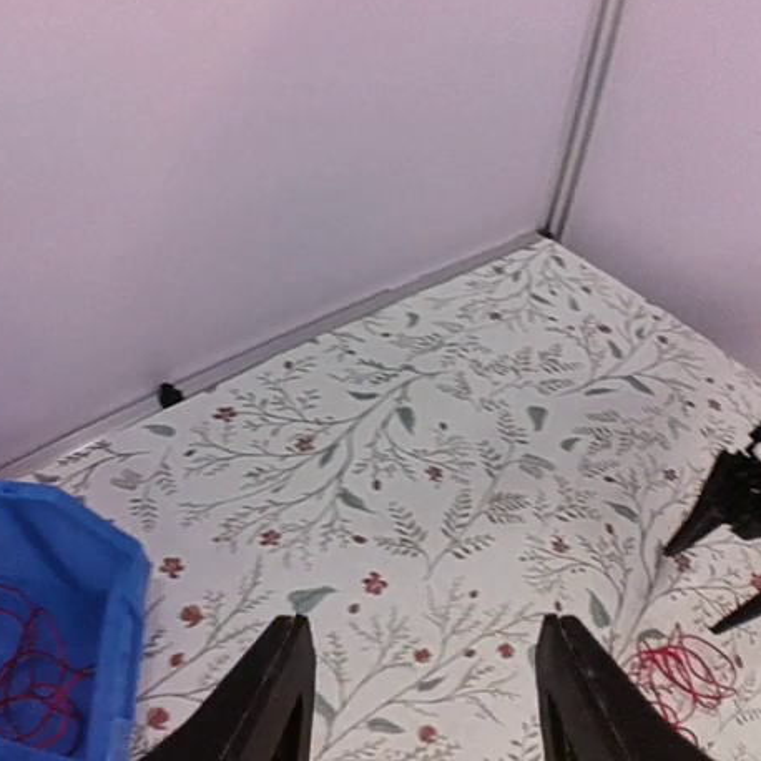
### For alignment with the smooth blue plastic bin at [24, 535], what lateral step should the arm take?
left 244mm

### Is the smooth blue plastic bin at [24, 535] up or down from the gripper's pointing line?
down

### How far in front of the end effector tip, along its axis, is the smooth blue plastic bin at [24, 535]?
137mm

